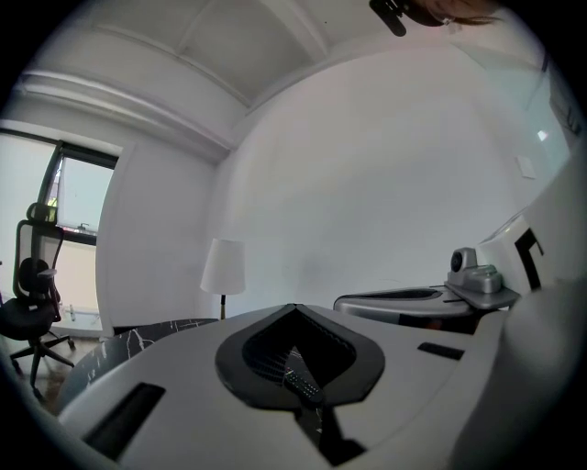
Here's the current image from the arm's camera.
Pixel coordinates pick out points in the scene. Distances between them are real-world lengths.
Prompt: How far would I have to move to get from the spot at [404, 274] to the spot at [179, 150] in a straight line?
Response: approximately 2060 millimetres

Prompt: How far is the spot at [221, 202] from where the picture was taken?
Response: approximately 1151 millimetres

Prompt: What's the z-distance of the spot at [249, 179] from the camera?
Response: approximately 932 millimetres

Prompt: Does the spot at [348, 168] fall at a range of less than 200 millimetres from the camera?
Response: no

Prompt: Tell me how far it is between the spot at [420, 188] and the spot at [221, 202].
Response: approximately 1349 millimetres

